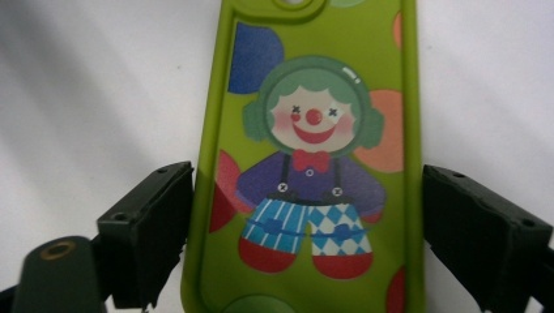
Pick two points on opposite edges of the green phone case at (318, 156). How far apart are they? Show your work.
Physical size ≈ 6.9 cm
Endpoints: (200, 156), (420, 156)
Apparent size = 420 − 200 = 220 px
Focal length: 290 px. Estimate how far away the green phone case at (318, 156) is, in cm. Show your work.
Depth = focal length × physical size / apparent size = 290 × 6.9 / 220 = 9.1 cm
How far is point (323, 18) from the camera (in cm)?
10.9
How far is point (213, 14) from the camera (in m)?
0.123
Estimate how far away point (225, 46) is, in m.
0.106
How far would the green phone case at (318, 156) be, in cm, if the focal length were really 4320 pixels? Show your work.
Depth = focal length × physical size / apparent size = 4320 × 6.9 / 220 = 135.5 cm
